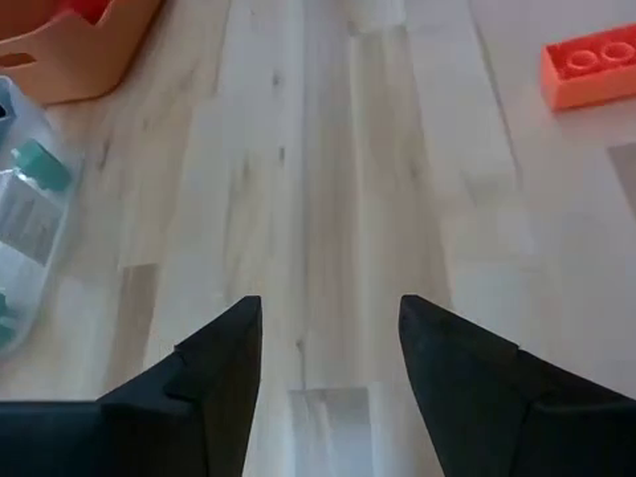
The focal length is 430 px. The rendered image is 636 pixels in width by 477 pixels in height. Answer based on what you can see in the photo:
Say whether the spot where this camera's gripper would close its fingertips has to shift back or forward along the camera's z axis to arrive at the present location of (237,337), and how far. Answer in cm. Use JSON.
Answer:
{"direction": "back", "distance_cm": 3.1}

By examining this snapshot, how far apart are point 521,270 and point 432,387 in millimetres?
149

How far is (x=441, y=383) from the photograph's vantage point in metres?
0.084

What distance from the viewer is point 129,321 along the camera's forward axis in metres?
0.265

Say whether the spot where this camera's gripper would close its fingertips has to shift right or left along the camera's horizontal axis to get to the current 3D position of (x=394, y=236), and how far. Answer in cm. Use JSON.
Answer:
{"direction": "right", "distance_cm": 3.9}

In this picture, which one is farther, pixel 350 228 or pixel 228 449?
pixel 350 228

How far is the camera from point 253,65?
1.173 feet

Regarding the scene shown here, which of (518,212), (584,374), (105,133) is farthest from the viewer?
(105,133)

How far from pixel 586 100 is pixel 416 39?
125 millimetres

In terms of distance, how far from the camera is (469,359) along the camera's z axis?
7.3 cm

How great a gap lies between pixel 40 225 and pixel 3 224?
31mm

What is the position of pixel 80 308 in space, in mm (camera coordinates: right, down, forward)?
(-163, 48, 281)

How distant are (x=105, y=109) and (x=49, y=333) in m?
0.217

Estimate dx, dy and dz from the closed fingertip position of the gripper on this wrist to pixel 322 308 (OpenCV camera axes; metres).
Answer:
(-0.001, 0.017, 0.124)

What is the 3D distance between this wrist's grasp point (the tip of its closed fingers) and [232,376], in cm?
4.2

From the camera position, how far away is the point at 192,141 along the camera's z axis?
333mm

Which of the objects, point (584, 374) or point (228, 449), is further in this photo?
point (584, 374)

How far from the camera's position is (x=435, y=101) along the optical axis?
28.3cm

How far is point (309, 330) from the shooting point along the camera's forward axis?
9.03 inches

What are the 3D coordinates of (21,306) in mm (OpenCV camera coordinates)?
(-207, 48, 284)

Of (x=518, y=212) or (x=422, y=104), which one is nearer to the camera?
(x=518, y=212)

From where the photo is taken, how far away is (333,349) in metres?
0.221

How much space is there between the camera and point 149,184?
12.69 inches

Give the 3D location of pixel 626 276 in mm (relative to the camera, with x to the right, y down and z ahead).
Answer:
(139, 17, 201)

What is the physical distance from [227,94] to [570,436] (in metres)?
0.345

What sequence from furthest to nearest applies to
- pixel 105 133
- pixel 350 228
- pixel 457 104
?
pixel 105 133 → pixel 457 104 → pixel 350 228

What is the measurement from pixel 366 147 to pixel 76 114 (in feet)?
0.973
